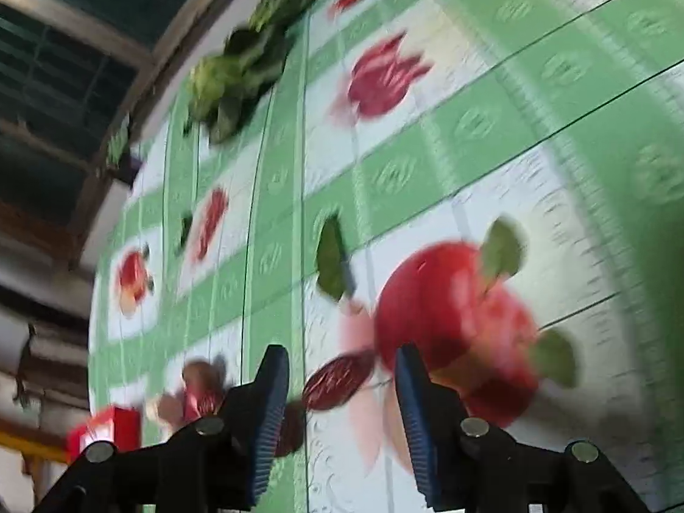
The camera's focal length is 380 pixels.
Someone faces the lens and wants the leaf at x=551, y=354. Starting from the wrinkled date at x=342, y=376, which way should they reach, their right or left?
Left
I want a half-size crop that includes the leaf. Which half do I discard, left or right?
Left
Which would a lidar pulse from the camera bounce back from later: the leaf or the wrinkled date?
The wrinkled date
Suppose a sound pulse were emitted from the camera. Which would it hit sooner, the leaf or the wrinkled date?
The leaf
